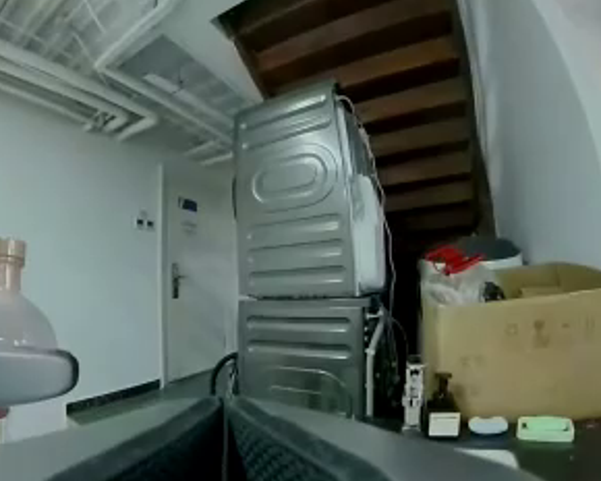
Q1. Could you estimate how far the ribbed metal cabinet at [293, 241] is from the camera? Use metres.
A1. 1.18 m.

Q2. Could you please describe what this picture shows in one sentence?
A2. A gripper's-eye view of a white-walled room shows two grey metal appliances stacked beneath a wooden staircase, with a closed door to the left and a cardboard box and small bottles to the right.

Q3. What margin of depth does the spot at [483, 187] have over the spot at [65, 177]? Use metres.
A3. 0.58 m.

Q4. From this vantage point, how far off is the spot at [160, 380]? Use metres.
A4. 2.44 m.

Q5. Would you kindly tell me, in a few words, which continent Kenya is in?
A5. It is in Africa.

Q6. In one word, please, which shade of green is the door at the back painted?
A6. White.

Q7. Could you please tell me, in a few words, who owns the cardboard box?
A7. Sorry, the photo can't show that.

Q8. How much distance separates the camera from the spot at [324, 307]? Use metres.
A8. 1.11 m.

